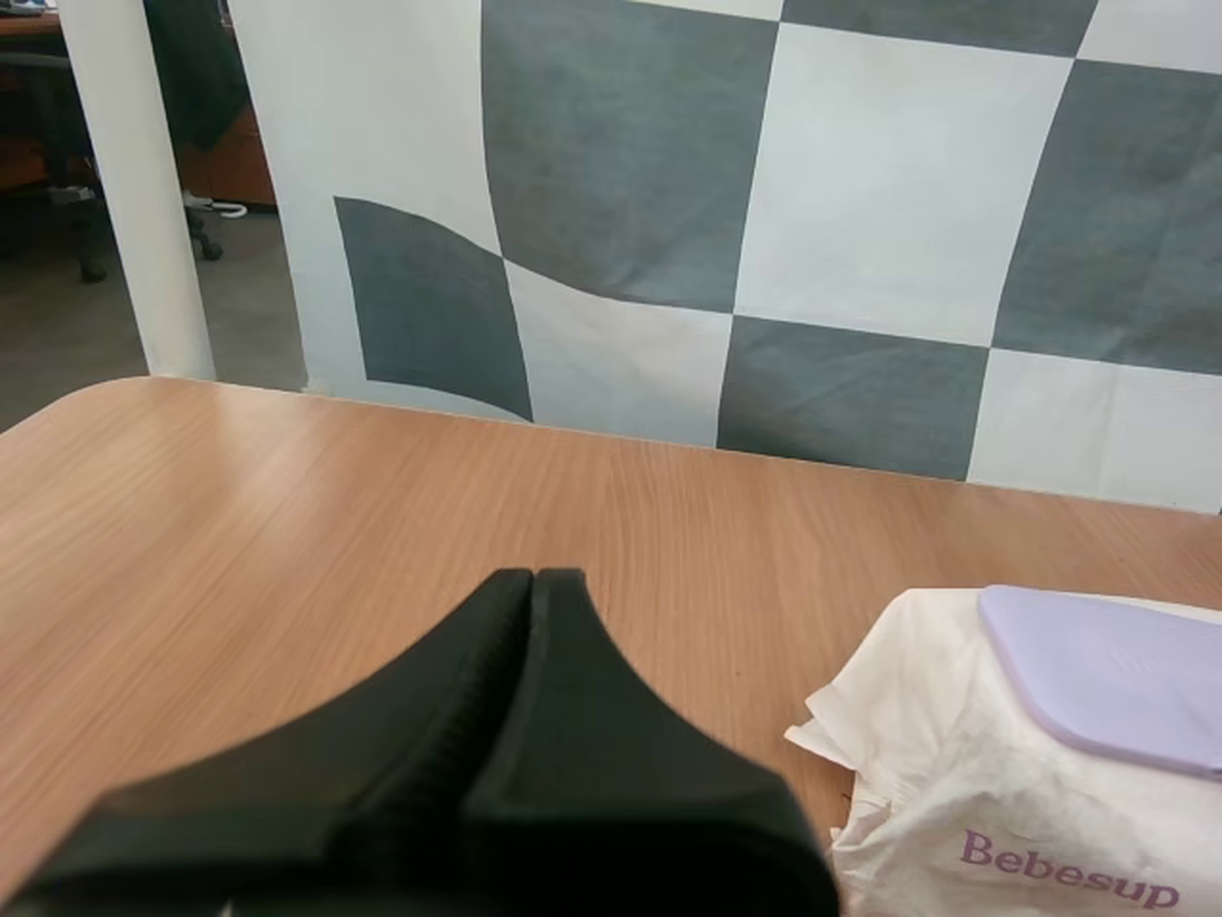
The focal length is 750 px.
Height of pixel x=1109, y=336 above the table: 9.2 cm
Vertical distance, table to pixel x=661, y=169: 15.1 cm
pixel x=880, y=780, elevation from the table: 2.4 cm
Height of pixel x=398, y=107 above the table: 16.7 cm
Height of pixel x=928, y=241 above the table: 13.1 cm
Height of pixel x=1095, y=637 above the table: 7.7 cm
